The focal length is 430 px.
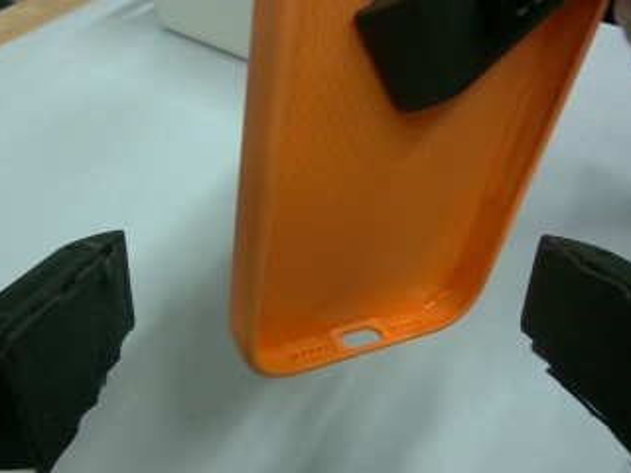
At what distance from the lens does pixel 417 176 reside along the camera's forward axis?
3.58 inches

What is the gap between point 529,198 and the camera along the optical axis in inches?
10.38

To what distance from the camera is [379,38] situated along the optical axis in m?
0.07

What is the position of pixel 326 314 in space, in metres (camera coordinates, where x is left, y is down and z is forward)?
(-0.002, 0.018, 0.097)

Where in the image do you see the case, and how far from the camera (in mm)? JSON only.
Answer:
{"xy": [373, 188], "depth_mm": 86}

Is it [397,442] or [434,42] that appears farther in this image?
[397,442]

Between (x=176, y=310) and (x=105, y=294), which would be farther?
(x=176, y=310)

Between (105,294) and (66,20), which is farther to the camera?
(66,20)

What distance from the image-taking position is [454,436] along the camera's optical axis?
17.9 centimetres

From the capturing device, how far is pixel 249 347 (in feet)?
0.27

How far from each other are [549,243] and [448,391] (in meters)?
0.11

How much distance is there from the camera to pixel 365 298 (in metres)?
0.10

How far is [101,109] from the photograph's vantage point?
11.36 inches

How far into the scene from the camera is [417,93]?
7.2 centimetres

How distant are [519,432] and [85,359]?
6.81 inches

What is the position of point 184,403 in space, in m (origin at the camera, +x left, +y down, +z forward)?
(0.056, 0.071, 0.177)

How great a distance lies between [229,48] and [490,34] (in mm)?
296
